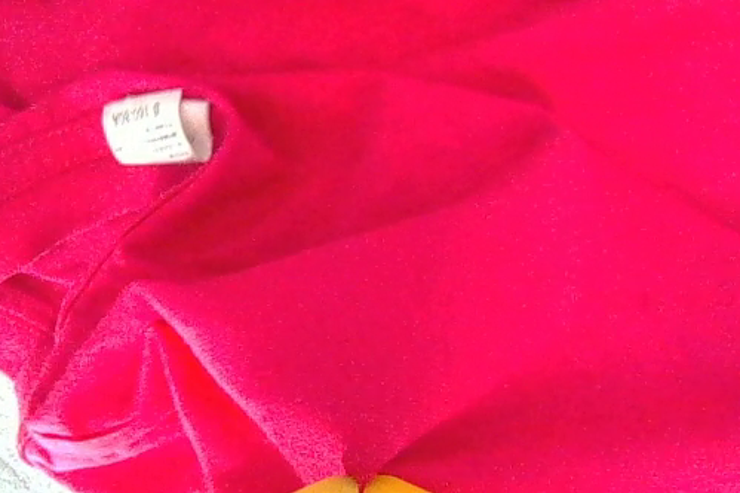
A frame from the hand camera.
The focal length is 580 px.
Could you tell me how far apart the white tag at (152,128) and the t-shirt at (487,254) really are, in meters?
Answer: 0.092 m
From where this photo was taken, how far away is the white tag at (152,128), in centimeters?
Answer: 15.0 cm
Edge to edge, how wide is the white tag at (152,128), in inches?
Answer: 0.7 in
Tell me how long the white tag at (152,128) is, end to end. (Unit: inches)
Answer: 1.1 in
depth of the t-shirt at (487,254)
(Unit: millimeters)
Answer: 150 mm
